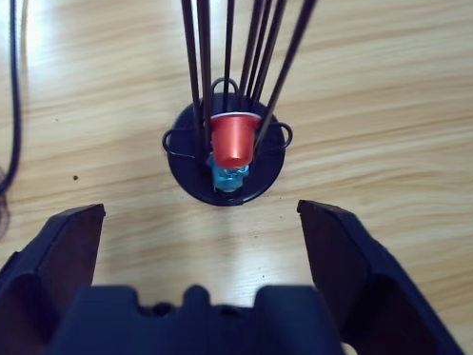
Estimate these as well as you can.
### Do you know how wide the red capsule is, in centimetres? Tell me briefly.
2.5 centimeters or so.

